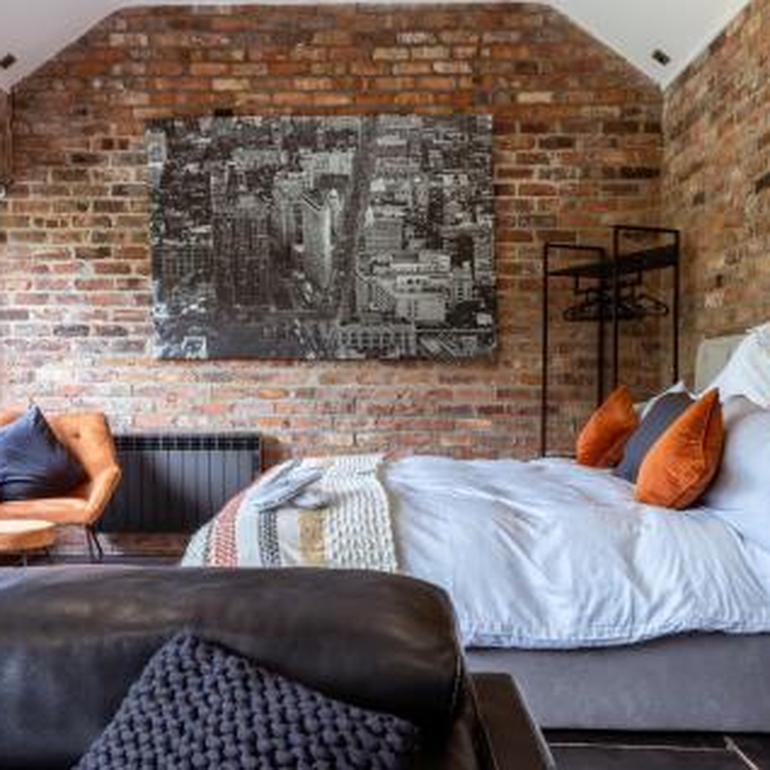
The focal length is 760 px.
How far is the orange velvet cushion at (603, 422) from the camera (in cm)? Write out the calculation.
Edges: (628, 388), (589, 467)
True span ~ 38.5 cm
Apparent span = sqrt((628 - 589)**2 + (467 - 388)**2) = 88 px
Depth = focal length * true span / apparent span = 760 * 38.5 / 88 = 332.5 cm
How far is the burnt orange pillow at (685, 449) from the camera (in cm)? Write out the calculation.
Edges: (718, 392), (638, 500)
True span ~ 41.6 cm
Apparent span = sqrt((718 - 638)**2 + (500 - 392)**2) = 134 px
Depth = focal length * true span / apparent span = 760 * 41.6 / 134 = 235.9 cm
